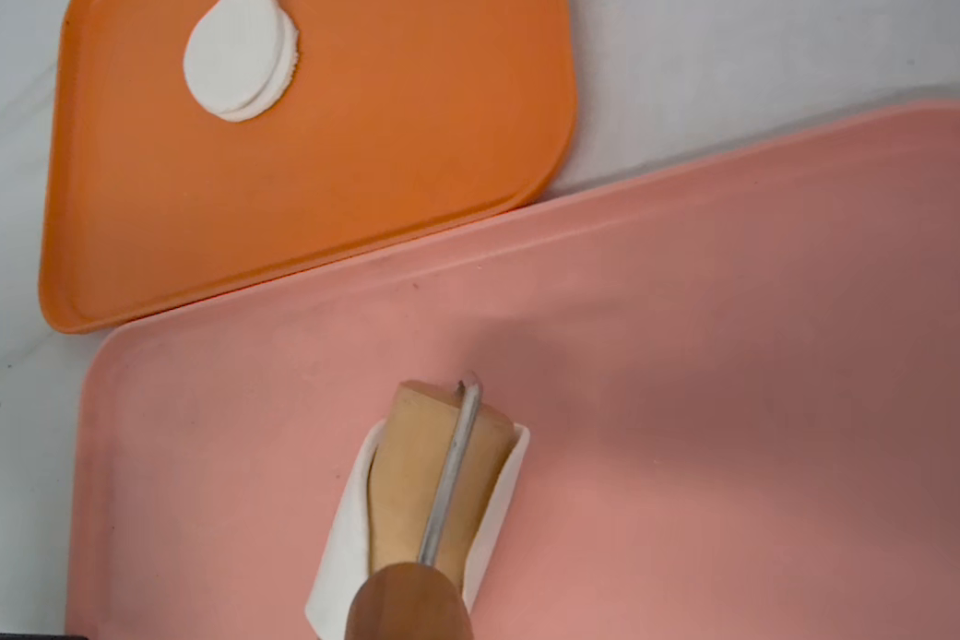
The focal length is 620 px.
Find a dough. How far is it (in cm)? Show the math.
Location: (242, 44)
Edges: (197, 101), (285, 13)
Apparent size = sqrt((285 - 197)^2 + (101 - 13)^2) = 124 px
Real size: about 5.9 cm
Depth = focal length * real size / apparent size = 620 * 5.9 / 124 = 29.5 cm
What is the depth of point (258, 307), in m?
0.278
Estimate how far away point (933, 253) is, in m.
0.168
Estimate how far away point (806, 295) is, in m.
0.180
